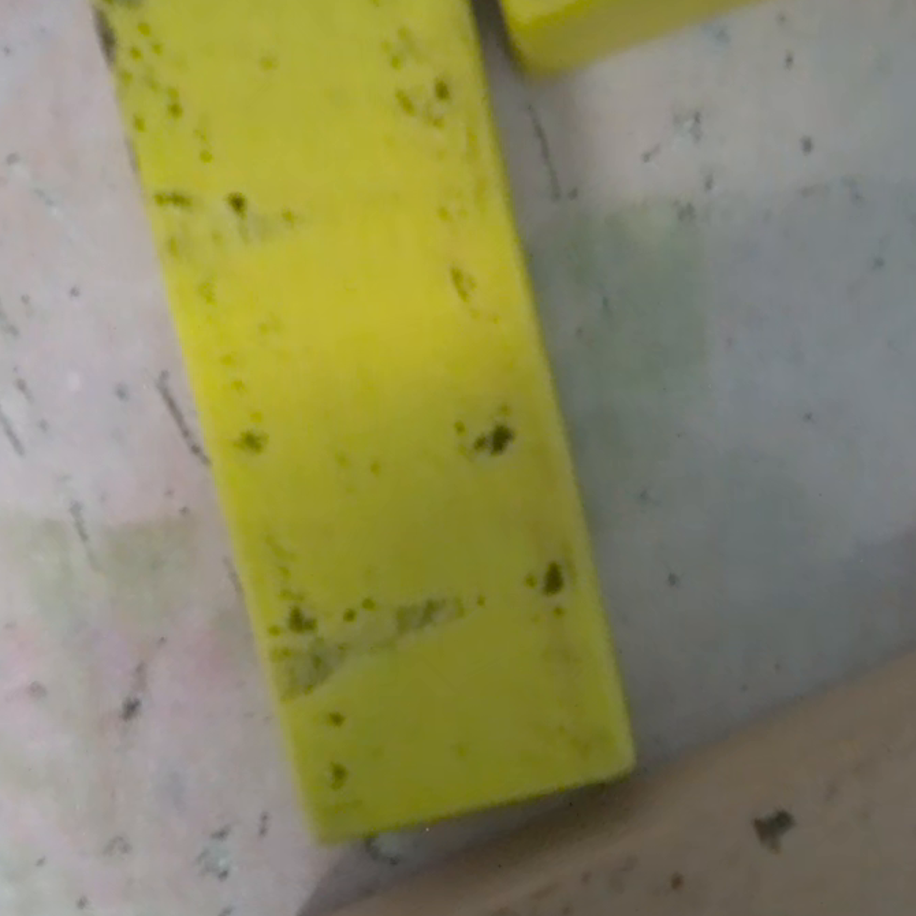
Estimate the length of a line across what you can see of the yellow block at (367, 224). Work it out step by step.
Real size ~ 2.9 cm
Opposite edges: (164, 273), (505, 192)
Size in pixels = sqrt((505 - 164)**2 + (273 - 192)**2) = 350 px
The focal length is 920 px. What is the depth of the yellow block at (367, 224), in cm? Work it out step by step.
Depth = focal length * real size / size in pixels = 920 * 2.9 / 350 = 7.6 cm
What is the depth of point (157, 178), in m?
0.076
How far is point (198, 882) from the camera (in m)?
0.096
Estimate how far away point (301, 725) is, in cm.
7.9
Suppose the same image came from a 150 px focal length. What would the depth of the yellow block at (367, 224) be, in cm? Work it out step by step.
Depth = focal length * real size / size in pixels = 150 * 2.9 / 350 = 1.2 cm
